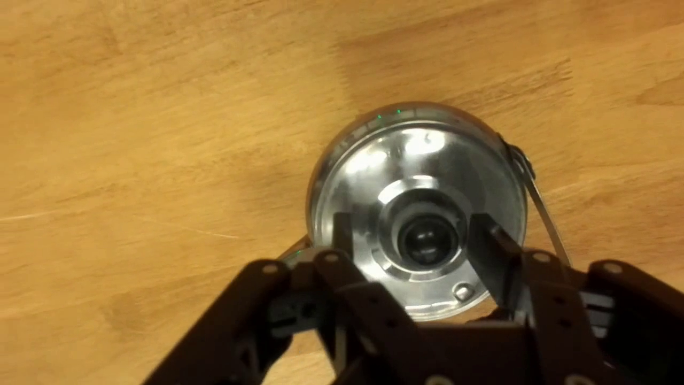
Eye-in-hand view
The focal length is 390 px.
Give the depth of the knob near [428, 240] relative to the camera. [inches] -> ~6.4 inches.
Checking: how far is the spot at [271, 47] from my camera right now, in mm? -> ~243 millimetres.
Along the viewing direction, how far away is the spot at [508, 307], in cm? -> ~13.3 centimetres.
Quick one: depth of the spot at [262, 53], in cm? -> ~24.4 centimetres.
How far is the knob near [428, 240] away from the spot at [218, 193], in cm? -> ~15.9 centimetres.
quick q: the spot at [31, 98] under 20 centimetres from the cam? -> No.
